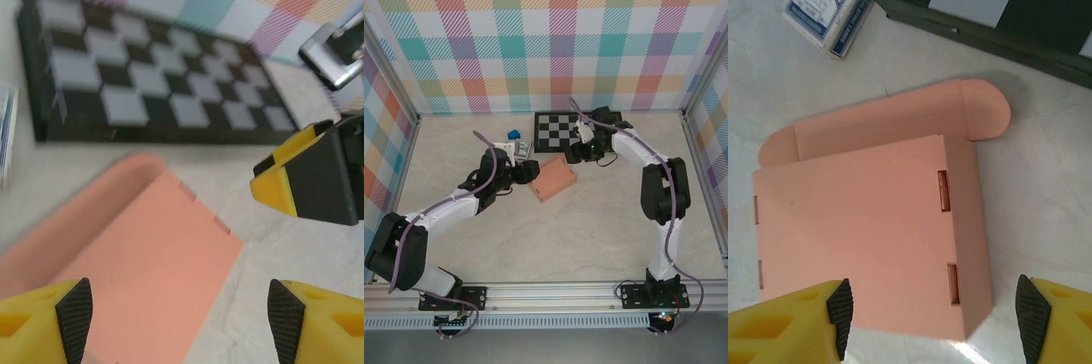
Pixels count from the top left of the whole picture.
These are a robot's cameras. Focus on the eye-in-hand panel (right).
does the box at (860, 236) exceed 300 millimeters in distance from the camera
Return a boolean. False
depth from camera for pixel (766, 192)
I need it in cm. Around 20.8 centimeters.
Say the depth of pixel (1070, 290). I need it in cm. It's about 7.6 centimeters away.
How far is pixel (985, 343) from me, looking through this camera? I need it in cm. About 17.6 centimeters from the camera.
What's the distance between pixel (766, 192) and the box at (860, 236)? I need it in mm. The distance is about 84 millimeters.
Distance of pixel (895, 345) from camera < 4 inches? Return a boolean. False
